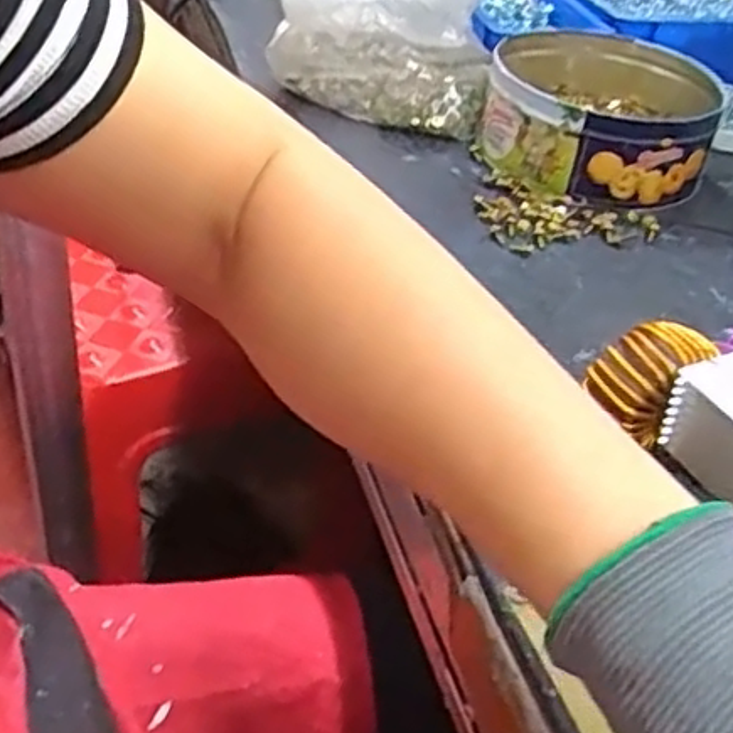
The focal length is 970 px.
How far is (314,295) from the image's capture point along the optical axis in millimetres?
312

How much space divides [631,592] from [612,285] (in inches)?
13.10

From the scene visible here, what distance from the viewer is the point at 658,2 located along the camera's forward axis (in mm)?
784

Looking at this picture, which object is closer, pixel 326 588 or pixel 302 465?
pixel 326 588

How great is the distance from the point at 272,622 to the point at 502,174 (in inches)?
12.02

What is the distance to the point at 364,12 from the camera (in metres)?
0.614

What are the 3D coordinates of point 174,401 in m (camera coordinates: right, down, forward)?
(-0.180, 0.033, 0.913)

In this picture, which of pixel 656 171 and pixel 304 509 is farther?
pixel 304 509

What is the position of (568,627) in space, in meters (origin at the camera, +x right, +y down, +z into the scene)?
(0.046, 0.060, 0.223)

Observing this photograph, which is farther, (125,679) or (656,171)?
(656,171)

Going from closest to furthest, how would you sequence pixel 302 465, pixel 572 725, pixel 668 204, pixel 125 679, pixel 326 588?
pixel 572 725 < pixel 125 679 < pixel 326 588 < pixel 668 204 < pixel 302 465

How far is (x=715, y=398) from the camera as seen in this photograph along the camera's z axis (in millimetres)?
341

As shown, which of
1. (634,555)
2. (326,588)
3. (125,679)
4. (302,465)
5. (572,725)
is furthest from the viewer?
(302,465)

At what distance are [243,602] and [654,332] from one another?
0.855 ft

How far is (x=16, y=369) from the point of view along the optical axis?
62.9 cm

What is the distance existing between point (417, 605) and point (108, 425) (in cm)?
52.1

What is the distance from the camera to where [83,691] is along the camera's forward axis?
0.430 m

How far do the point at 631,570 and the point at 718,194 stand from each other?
461 millimetres

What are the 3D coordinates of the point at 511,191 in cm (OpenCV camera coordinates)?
(8.9, -10.8, 59.3)

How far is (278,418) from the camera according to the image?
3.142 feet

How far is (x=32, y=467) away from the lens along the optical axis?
0.689 m

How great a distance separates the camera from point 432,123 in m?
0.652

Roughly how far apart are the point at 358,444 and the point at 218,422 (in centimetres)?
63.7
